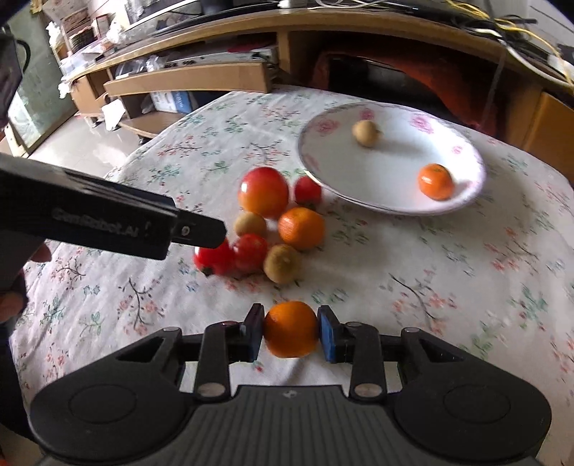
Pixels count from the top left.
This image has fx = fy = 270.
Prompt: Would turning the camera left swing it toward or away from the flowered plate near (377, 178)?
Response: away from

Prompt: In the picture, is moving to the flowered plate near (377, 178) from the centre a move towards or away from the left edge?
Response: away from

